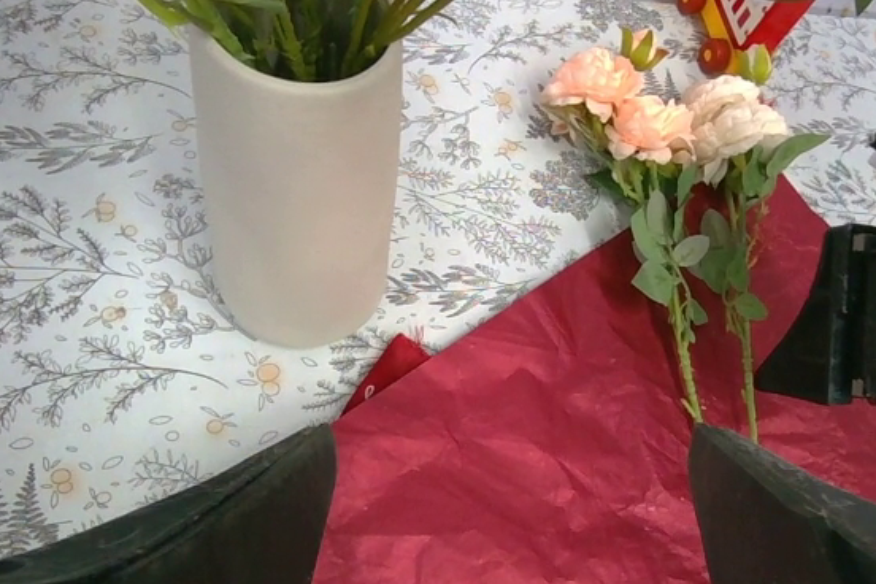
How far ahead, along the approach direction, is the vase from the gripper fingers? Around 5.3 inches
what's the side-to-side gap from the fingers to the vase Left by 3.0 inches
